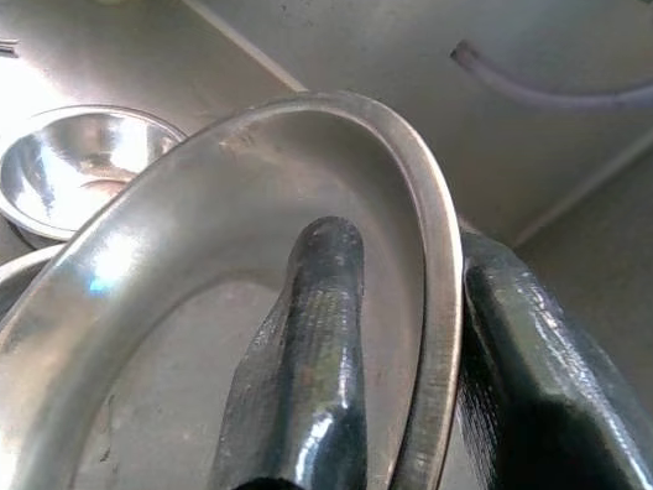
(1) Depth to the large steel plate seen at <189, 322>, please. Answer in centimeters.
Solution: 18.7 centimeters
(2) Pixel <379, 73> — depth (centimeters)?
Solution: 38.8 centimeters
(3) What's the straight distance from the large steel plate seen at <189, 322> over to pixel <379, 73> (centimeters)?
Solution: 27.5 centimeters
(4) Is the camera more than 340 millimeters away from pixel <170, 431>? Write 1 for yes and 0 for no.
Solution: 0
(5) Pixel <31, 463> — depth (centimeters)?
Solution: 17.5 centimeters
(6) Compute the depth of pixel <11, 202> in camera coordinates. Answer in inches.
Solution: 11.2 inches
